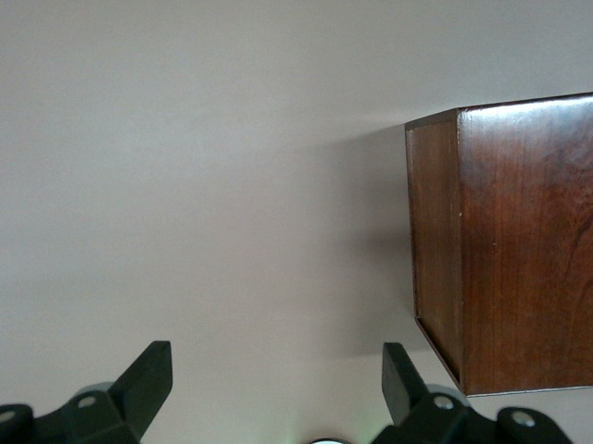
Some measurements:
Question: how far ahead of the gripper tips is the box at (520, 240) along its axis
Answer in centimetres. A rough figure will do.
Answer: 24 cm

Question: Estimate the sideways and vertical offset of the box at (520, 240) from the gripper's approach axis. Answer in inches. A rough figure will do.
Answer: 10 in right; 1 in up

